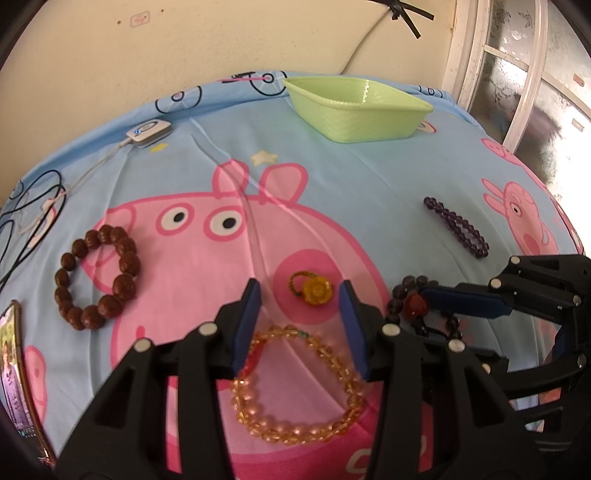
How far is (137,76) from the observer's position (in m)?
0.240

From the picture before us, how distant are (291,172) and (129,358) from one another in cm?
18.5

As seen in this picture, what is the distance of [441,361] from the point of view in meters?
0.062

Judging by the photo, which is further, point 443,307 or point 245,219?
point 245,219

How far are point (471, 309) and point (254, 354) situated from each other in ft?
0.397

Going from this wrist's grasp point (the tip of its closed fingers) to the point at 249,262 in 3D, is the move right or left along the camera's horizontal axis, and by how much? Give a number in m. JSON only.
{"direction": "left", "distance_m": 0.030}

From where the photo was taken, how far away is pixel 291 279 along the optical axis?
12.8 centimetres

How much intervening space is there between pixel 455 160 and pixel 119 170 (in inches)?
17.35

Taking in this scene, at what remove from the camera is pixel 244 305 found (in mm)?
94

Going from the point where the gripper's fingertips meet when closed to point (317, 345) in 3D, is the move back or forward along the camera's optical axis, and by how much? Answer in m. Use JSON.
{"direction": "back", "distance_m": 0.024}

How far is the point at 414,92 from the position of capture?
0.424 m

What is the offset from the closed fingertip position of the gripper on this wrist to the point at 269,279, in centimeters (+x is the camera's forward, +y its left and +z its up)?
(0.2, 1.7, 0.8)

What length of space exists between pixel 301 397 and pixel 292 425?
16 millimetres

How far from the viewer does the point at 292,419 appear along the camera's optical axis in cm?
8.2

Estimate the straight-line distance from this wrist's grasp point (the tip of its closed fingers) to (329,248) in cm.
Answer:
3.7

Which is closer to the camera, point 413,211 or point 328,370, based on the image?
point 328,370

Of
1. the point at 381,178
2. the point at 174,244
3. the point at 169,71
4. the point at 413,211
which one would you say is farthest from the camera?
the point at 169,71

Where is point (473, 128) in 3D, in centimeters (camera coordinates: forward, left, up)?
(36.6, -40.4, 24.4)

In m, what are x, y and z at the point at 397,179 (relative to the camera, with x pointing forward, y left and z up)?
(0.203, -0.097, 0.054)

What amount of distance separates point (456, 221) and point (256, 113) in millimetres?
293

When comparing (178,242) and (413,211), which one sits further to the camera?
(413,211)

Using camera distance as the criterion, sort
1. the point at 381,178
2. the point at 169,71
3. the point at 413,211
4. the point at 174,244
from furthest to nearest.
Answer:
the point at 169,71
the point at 381,178
the point at 413,211
the point at 174,244

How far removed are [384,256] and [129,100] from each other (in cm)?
44.6

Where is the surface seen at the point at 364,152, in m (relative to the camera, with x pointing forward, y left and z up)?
(0.233, -0.073, 0.090)

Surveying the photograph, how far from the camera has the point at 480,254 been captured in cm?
14.2

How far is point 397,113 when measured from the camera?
218 mm

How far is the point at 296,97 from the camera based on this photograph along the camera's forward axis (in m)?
0.258
